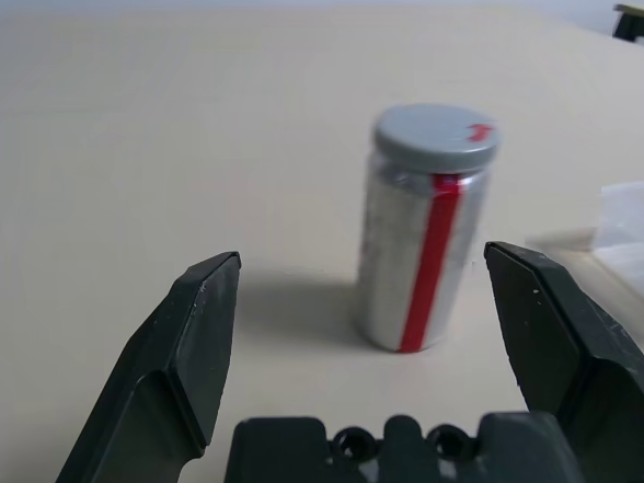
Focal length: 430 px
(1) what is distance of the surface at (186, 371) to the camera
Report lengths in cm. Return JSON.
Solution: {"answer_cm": 8.4}
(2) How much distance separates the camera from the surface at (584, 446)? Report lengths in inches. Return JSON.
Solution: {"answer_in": 3.1}
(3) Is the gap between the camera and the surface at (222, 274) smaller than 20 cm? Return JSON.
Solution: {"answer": true}
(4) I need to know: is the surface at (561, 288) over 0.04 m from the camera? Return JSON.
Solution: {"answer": true}
